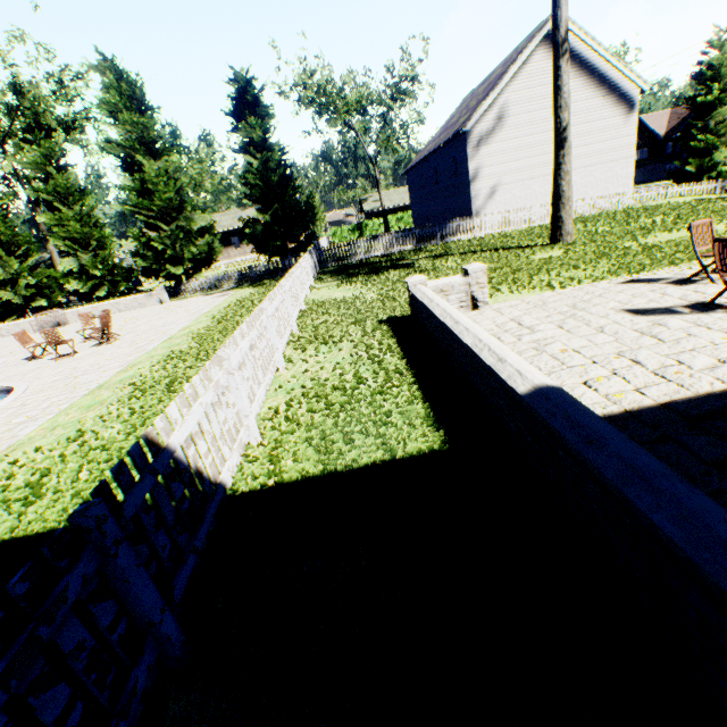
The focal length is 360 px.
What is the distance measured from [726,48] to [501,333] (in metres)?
35.1

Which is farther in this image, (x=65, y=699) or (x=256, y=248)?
(x=256, y=248)

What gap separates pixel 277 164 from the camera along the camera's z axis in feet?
77.5

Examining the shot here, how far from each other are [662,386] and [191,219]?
2555 cm

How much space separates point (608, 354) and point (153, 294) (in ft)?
78.9

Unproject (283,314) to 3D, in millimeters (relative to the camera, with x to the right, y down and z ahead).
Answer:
(-1957, -1208, 8883)

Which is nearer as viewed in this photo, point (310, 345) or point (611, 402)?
point (611, 402)

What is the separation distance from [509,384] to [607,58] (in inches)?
1041

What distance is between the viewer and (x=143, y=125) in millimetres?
21172

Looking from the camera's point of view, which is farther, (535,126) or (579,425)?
(535,126)

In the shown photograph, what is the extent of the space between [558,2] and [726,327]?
13.0m

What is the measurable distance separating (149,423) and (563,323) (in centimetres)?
754

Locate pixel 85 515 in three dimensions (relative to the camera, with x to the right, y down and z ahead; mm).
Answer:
(-1501, 820, 1965)

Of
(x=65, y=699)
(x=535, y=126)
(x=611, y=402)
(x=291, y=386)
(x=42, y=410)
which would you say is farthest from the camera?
(x=535, y=126)

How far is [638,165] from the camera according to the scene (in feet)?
211

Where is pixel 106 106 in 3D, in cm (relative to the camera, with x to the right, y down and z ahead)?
(-1455, -1455, 2056)

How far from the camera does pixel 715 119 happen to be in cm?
2630

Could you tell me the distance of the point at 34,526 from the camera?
4195 millimetres

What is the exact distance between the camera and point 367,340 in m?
7.96

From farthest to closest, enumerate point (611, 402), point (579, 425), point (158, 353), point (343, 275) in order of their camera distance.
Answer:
point (343, 275)
point (158, 353)
point (611, 402)
point (579, 425)

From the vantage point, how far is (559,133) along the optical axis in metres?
12.9

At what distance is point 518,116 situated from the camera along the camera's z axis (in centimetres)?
2106

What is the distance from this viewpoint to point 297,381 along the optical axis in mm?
6668
